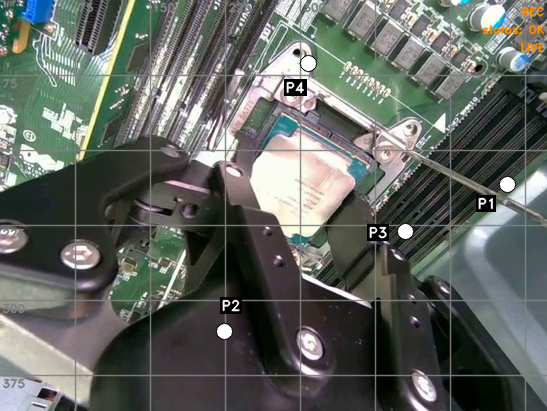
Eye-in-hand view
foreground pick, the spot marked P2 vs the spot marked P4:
spot marked P2
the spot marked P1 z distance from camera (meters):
0.156
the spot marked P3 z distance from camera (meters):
0.170
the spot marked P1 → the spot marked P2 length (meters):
0.154
